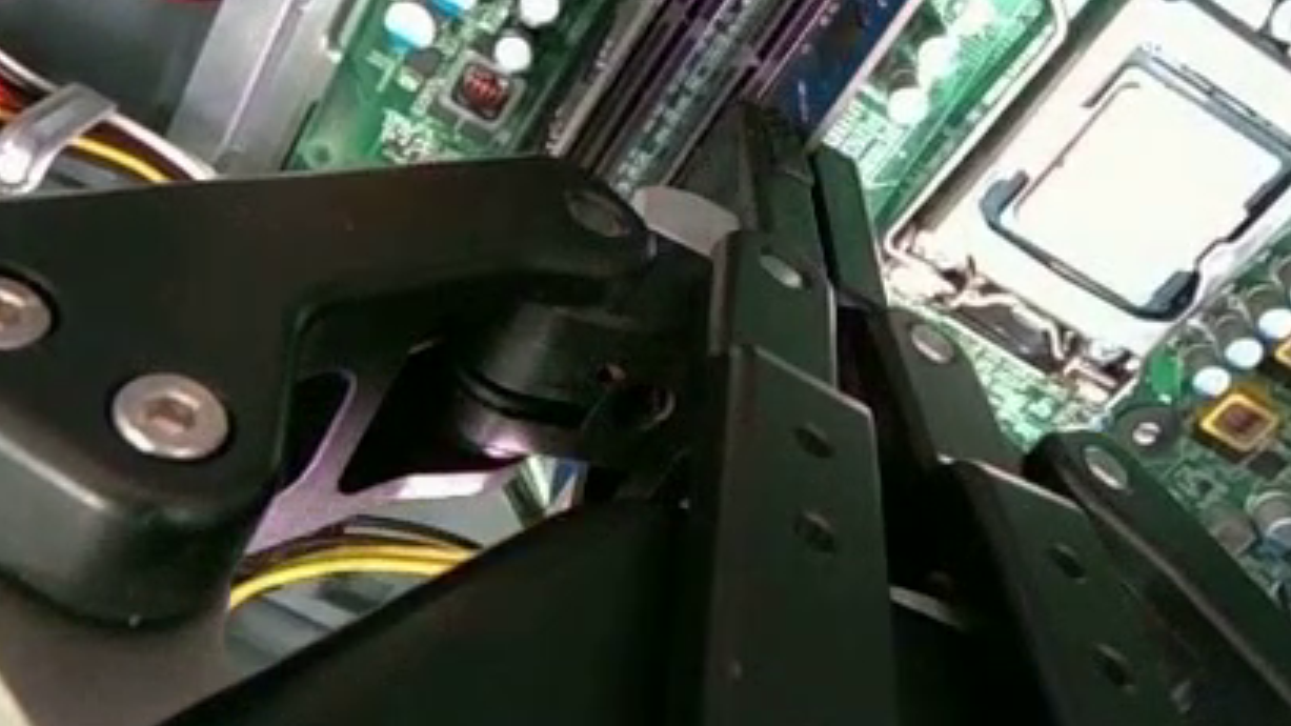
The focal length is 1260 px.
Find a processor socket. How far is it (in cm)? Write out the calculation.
Pixel: (1166, 140)
Opposite edges: (1000, 341), (1259, 34)
Apparent size = √((1259 - 1000)² + (341 - 34)²) = 402 px
Real size ≈ 6.4 cm
Distance from the camera = focal length × real size / apparent size = 1260 × 6.4 / 402 = 20.1 cm
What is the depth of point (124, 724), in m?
0.07
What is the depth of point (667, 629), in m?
0.08
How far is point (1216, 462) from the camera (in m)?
0.23
